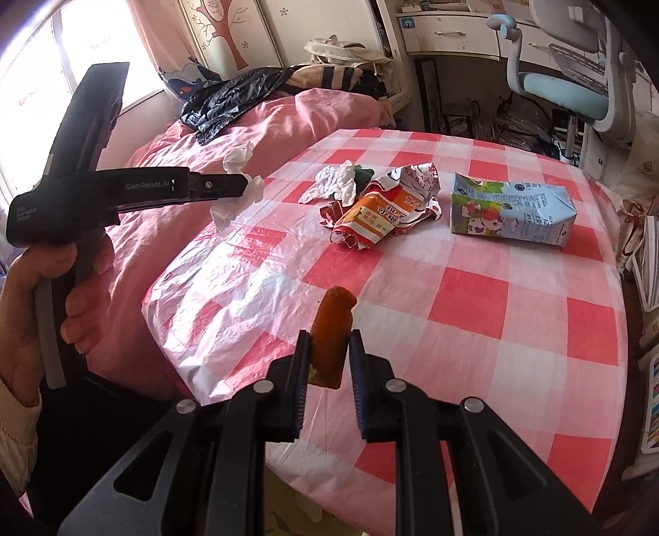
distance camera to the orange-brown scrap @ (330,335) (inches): 4.7
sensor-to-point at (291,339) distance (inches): 7.3
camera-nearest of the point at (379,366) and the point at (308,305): point at (379,366)
